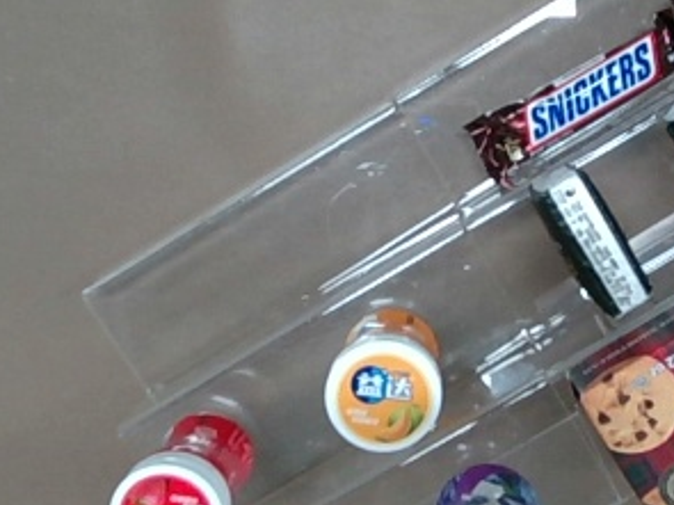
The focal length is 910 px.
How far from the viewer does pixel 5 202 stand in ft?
1.980

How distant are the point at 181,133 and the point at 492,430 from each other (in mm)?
267

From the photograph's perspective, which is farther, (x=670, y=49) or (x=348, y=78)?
(x=348, y=78)

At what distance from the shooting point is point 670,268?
0.549 meters

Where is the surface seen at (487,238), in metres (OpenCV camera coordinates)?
(0.096, -0.009, 0.573)

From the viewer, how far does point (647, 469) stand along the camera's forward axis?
0.411 m

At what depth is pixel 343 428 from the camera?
16.82 inches

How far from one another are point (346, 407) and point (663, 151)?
0.888 ft

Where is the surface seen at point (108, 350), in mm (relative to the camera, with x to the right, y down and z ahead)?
(-145, 63, 610)

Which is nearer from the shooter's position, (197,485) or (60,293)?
(197,485)

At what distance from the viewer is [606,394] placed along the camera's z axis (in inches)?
16.06

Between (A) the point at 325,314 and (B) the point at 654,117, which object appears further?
(A) the point at 325,314

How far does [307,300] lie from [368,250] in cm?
5.1

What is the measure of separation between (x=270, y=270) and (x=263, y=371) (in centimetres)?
6.4

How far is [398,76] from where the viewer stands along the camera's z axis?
1.848ft

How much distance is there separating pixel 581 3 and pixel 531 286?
0.180 m

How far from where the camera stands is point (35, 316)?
0.612 metres

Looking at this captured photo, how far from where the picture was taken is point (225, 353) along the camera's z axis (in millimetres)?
596

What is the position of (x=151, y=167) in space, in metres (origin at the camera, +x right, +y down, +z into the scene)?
(-0.115, -0.053, 0.590)

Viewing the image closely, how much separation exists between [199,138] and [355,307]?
0.472 feet

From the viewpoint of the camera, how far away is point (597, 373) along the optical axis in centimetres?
41.6
